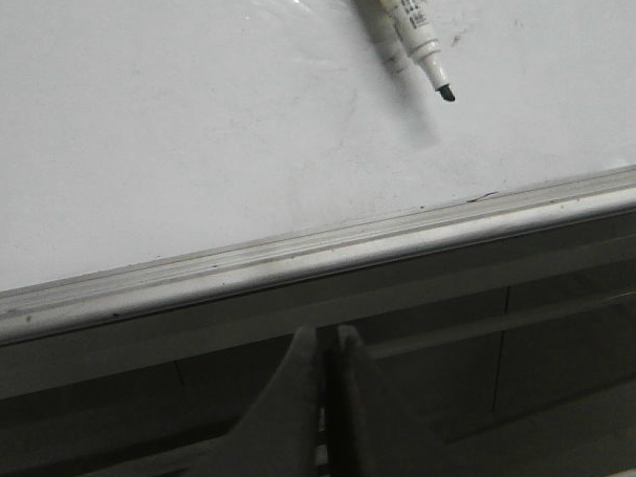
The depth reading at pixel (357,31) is 234 mm.
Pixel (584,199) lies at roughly 238 mm from the camera.
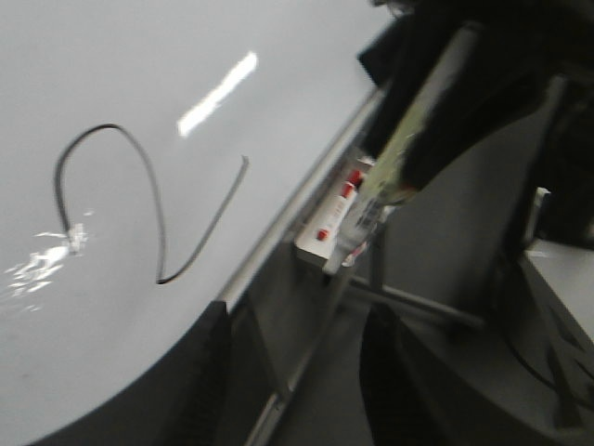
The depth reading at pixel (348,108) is 567 mm.
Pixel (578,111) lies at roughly 445 mm from the camera.
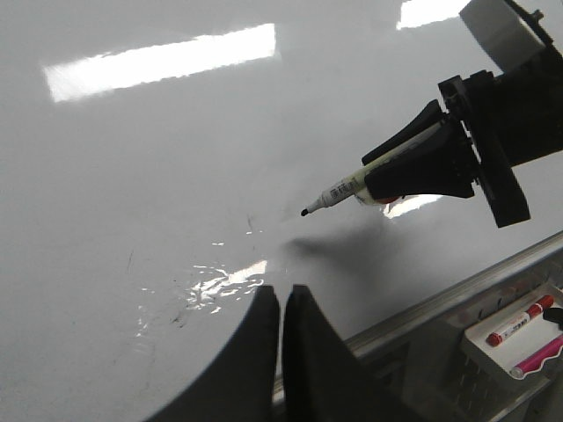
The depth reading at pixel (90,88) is 342 mm.
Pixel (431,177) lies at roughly 296 mm from the camera.
